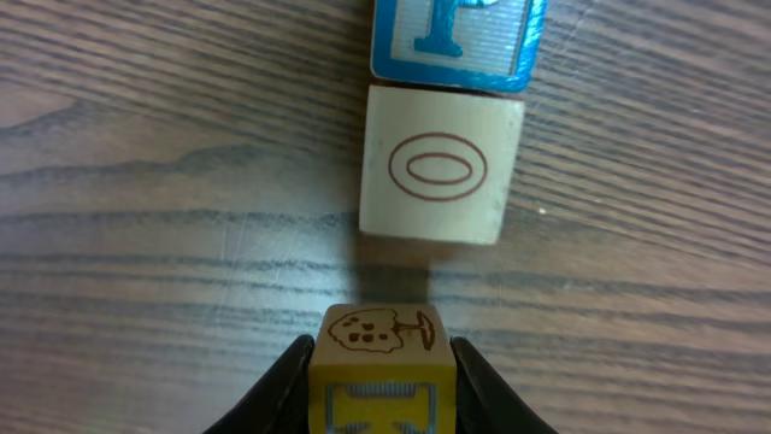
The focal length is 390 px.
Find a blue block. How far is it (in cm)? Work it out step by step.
Location: (448, 42)
Endpoints: (372, 46), (537, 46)
Span in the image = 537 - 372 = 165 px
Real span ~ 3.0 cm
Depth = focal length * real span / span in the image = 390 * 3.0 / 165 = 7.1 cm
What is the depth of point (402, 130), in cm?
7.6
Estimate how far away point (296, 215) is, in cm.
11.6
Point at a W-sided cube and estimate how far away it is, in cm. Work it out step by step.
Location: (381, 369)
Endpoints: (309, 369), (455, 369)
Span in the image = 455 - 309 = 146 px
Real span ~ 3.0 cm
Depth = focal length * real span / span in the image = 390 * 3.0 / 146 = 8.0 cm
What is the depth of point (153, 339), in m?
0.134
